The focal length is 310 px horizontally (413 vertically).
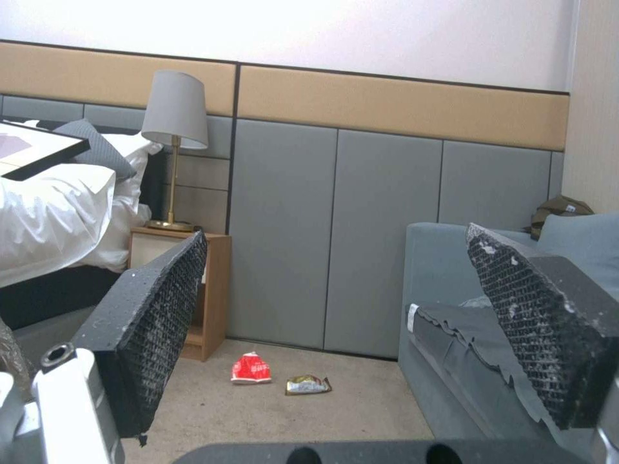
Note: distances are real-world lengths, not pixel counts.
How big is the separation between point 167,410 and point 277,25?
4.934 feet

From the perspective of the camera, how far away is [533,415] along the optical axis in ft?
1.953

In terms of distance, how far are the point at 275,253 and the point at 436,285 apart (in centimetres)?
81.5

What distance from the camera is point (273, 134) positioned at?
1.682 m

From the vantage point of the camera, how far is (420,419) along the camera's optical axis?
1.201 metres

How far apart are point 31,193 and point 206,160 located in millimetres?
820

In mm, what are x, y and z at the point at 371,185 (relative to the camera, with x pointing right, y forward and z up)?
(323, 1657, 189)

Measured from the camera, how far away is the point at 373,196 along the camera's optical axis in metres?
1.657

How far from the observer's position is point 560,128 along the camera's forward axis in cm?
160.7

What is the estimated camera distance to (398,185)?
1.652 meters

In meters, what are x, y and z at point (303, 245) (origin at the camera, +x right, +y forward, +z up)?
(-0.035, 1.669, -0.048)

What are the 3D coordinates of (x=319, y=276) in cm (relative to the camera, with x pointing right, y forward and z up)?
(5.1, 166.8, -17.2)

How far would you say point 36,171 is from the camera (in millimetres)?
1105

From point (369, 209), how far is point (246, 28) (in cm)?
101.2

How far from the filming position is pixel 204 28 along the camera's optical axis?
1743 millimetres

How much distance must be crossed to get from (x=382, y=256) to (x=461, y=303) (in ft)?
1.363

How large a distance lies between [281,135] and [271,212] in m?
0.316

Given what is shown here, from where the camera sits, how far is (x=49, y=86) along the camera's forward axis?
1.775 m
